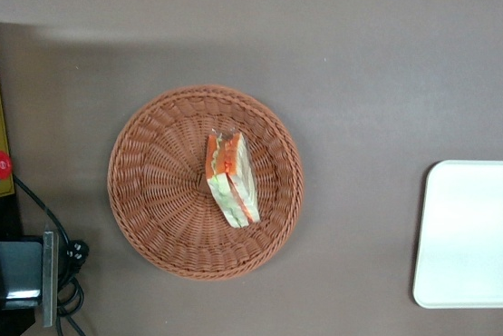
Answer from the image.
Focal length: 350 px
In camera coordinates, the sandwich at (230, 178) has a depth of 46 centimeters.
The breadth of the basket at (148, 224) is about 29 centimeters.
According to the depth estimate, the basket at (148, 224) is 56 centimeters from the camera.
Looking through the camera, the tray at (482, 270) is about 63 centimeters away.
